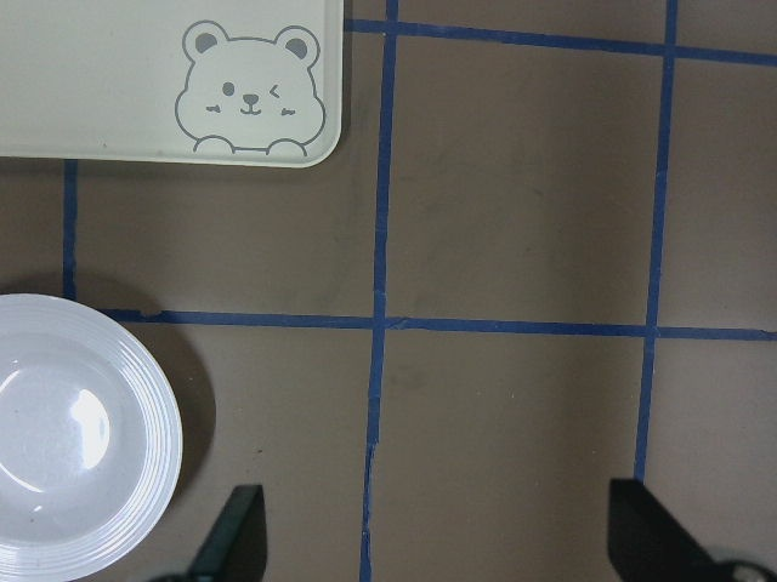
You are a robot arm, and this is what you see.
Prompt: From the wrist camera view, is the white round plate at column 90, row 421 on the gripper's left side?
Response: yes

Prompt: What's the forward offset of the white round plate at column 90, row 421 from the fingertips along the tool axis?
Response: Approximately 27.8 cm.

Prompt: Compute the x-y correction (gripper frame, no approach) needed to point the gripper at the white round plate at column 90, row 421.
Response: Left: 25.0 cm / down: 7.7 cm.

